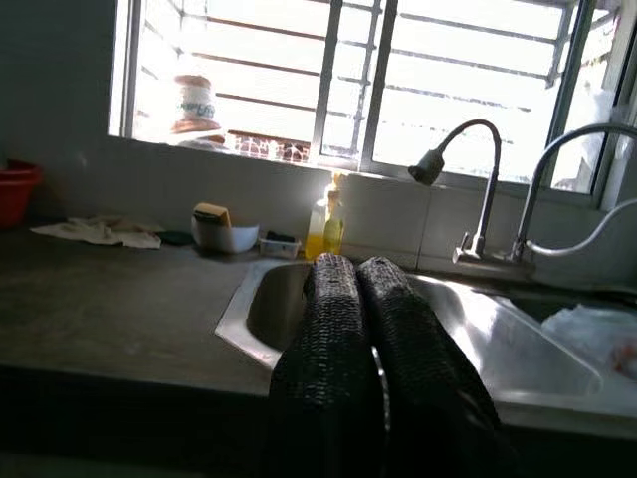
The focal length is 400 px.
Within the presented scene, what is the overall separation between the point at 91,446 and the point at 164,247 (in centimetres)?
44.5

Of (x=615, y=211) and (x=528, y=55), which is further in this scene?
(x=528, y=55)

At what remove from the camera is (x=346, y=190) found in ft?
2.76

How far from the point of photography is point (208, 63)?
0.97m

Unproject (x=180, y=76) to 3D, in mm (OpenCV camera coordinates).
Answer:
(-330, -383, 971)

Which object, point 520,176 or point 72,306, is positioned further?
point 520,176

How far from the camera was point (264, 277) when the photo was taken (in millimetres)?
638

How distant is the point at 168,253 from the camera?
683 mm

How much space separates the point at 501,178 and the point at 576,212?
17.4 cm

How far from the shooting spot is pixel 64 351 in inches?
12.91

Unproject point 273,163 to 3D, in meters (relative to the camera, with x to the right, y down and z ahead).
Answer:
(-0.090, -0.144, 0.824)

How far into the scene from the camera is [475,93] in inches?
36.70

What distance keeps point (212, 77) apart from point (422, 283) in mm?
690

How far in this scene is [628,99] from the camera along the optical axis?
0.85 metres

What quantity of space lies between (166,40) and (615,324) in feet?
3.42

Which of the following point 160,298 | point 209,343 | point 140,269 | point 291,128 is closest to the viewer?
point 209,343

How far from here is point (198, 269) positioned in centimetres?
61.7
